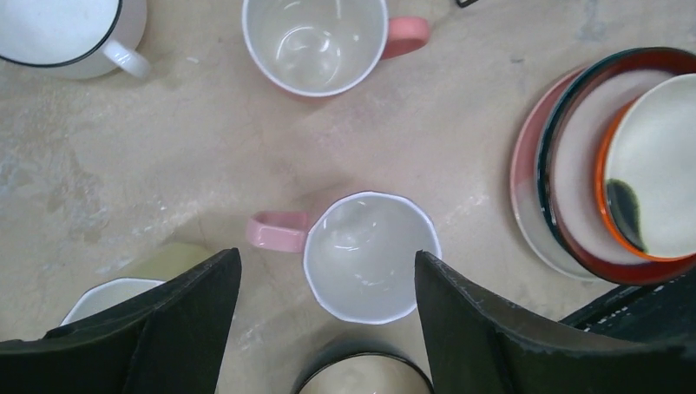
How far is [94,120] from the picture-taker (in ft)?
0.954

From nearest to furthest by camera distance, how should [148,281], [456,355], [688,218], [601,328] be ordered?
[456,355] → [148,281] → [688,218] → [601,328]

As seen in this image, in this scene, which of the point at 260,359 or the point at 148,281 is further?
the point at 260,359

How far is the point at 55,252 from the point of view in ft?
0.986

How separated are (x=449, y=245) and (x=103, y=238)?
0.301 m

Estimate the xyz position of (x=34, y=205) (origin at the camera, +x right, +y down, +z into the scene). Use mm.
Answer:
(-250, 7, 293)

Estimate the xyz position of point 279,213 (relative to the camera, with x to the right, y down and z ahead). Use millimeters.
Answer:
(-58, 14, 314)

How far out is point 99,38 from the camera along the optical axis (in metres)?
0.276

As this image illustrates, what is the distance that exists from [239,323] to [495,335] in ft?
0.991

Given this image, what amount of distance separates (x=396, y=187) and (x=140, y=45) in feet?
0.780

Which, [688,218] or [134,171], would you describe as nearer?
[134,171]

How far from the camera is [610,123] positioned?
307 mm

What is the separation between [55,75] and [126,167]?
7.9cm

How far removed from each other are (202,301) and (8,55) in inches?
9.58

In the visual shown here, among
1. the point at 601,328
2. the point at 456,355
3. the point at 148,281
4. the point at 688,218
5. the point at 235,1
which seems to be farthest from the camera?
the point at 601,328

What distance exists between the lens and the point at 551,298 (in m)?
0.377

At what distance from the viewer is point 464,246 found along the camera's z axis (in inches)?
13.96

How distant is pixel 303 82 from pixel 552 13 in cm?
23.3

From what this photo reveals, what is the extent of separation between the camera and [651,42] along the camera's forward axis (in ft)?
1.153

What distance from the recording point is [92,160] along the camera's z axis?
295 mm

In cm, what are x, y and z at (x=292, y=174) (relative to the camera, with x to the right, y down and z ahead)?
(-4.8, -2.0, 32.0)

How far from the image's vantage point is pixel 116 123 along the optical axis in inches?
11.55

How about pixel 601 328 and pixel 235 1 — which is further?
pixel 601 328
